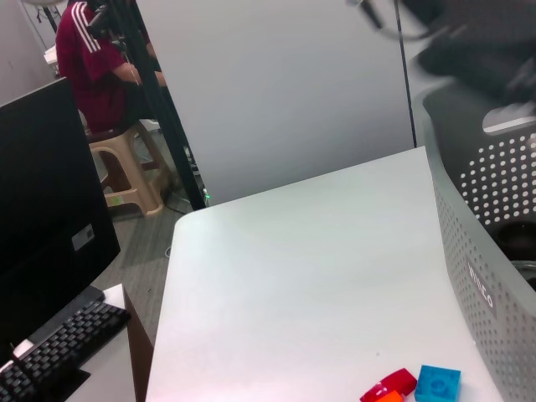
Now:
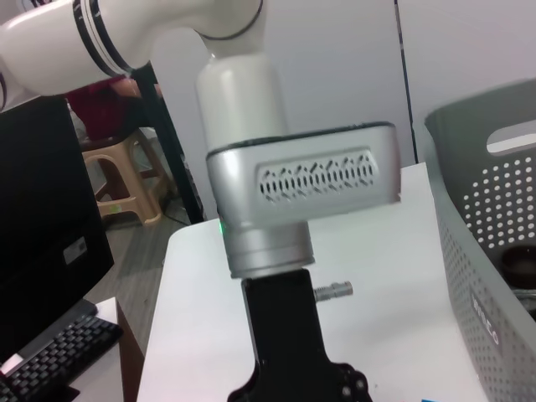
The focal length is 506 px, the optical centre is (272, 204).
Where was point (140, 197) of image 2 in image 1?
[141, 188]
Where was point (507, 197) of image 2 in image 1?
[502, 175]
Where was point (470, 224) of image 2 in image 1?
[467, 202]
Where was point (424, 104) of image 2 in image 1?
[422, 87]
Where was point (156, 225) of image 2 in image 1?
[157, 217]
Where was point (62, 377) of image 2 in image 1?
[73, 360]
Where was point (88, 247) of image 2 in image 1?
[95, 234]
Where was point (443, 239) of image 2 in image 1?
[441, 214]
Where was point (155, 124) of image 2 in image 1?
[157, 114]
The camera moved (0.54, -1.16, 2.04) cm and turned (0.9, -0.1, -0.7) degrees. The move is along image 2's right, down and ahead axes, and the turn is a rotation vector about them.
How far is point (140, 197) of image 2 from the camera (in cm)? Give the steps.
Match in image 1: (141, 188)
Lens distortion: small
With the camera's turn undone = (141, 188) rotated by (-0.9, 0.1, 0.7) degrees = (142, 194)
Shift in y = 194 - 197 = -3 px, too small to triangulate
Depth by eye: about 241.0 cm
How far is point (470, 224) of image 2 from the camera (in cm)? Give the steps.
Match in image 1: (467, 202)
Lens distortion: small
With the camera's turn undone = (467, 202) rotated by (-0.9, 0.1, 0.7) degrees = (468, 212)
Shift in y = 212 - 224 = -12 px
Pixels from centre = 212 - 204 = 8 px
Depth = (focal length * move down - pixels from centre * move ahead) / shift = (506 * (-1.16) - 8 * 2.04) / (-12) = (-586.96 - 16.32) / (-12) = -603.28 / (-12) = 50.3 cm
